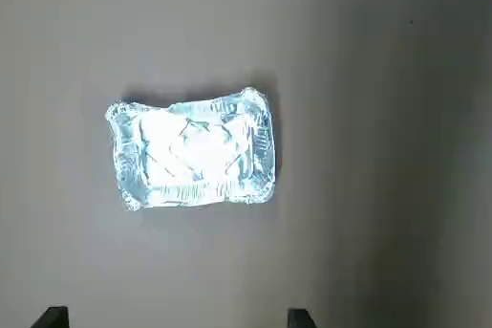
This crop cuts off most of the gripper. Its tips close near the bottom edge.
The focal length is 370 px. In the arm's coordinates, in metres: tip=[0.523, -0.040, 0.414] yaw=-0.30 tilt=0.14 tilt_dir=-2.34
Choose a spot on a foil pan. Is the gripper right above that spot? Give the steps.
Foil pan: at (202, 152)
Going straight down, the gripper lands at: (216, 160)
Error right in the image ≈ -0.021 m
Error up in the image ≈ 0.012 m
Image right, in the arm's axes = (cos(yaw), sin(yaw)) = (cos(-0.30), sin(-0.30)) = (0.955, -0.296)
Image up, in the arm's axes = (-sin(yaw), cos(yaw)) = (0.296, 0.955)
Move = error right · image right + error up · image up = -0.021 · (0.955, -0.296) + 0.012 · (0.296, 0.955) = (-0.017, 0.018) m
Target = tip + move = (0.523, -0.040) + (-0.017, 0.018) = (0.506, -0.022) m
Length of the move = √((-0.017)² + 0.018²) = 0.025 m
Lined up (within 0.02 m)? 0.025 ≥ 0.02, so no
